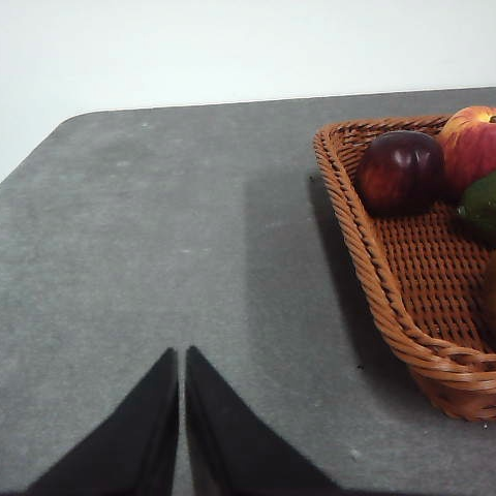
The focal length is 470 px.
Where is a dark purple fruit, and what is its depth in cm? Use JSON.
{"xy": [401, 172], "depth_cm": 33.9}
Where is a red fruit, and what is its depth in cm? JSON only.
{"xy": [474, 145], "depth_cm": 33.7}
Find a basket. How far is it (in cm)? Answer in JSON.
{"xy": [407, 269], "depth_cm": 31.5}
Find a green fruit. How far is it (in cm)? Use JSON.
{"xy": [487, 203], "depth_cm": 30.6}
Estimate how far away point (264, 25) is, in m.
0.654
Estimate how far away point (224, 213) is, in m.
0.427
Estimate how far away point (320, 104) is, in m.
0.671
